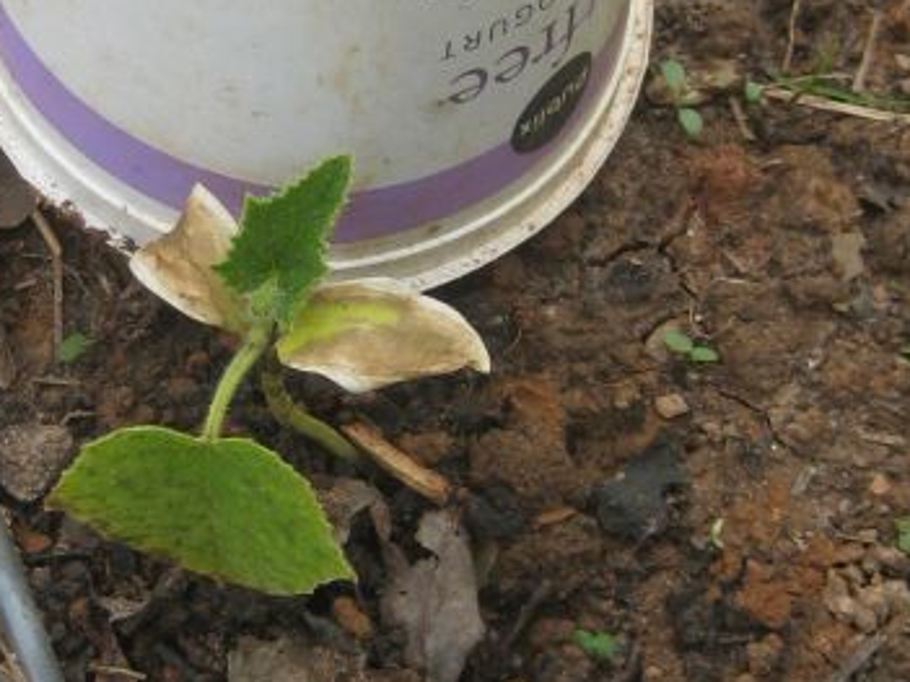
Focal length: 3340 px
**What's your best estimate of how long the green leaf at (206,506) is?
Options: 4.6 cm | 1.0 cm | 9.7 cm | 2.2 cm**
4.6 cm

